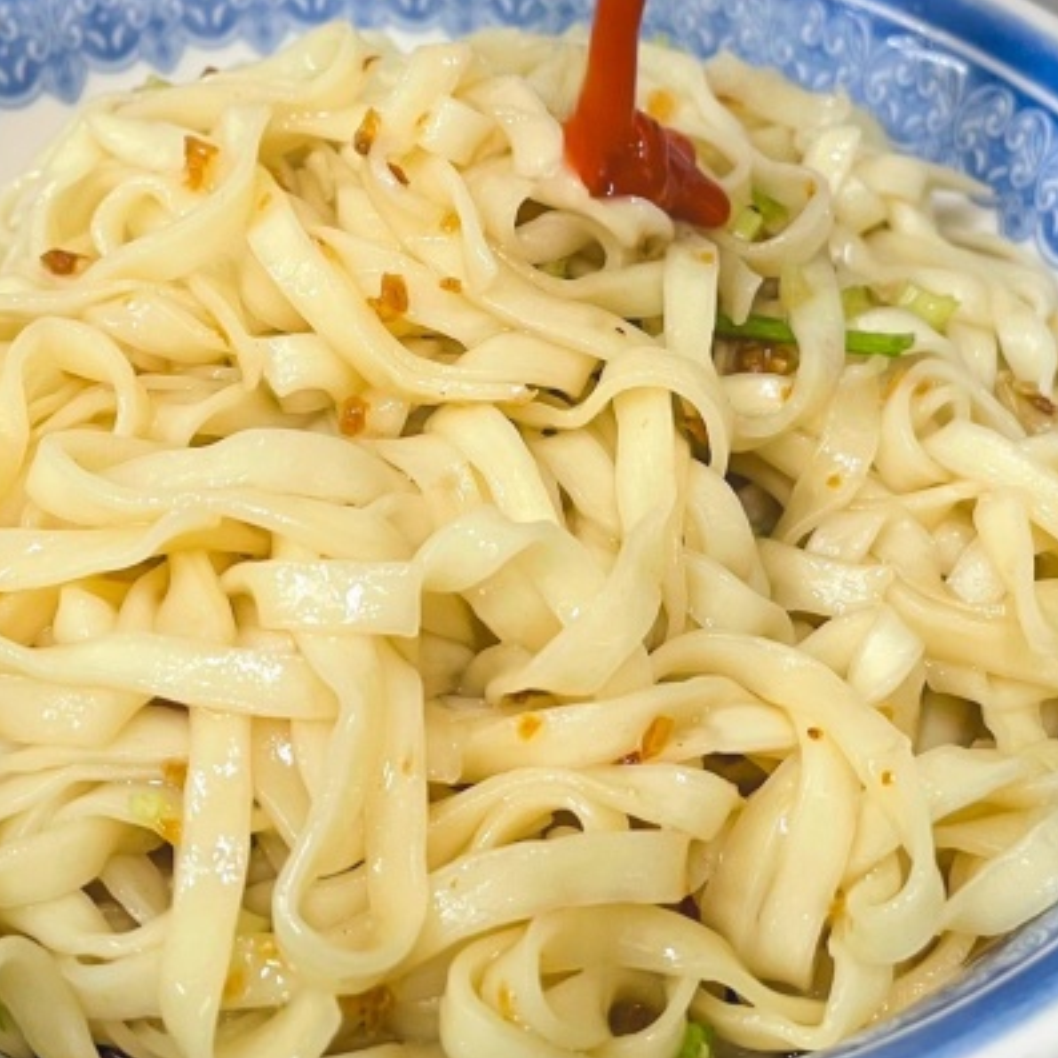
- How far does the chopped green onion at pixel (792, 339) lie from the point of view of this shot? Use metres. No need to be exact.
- 0.23 metres
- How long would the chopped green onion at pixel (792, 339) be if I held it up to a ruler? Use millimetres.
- 19 millimetres
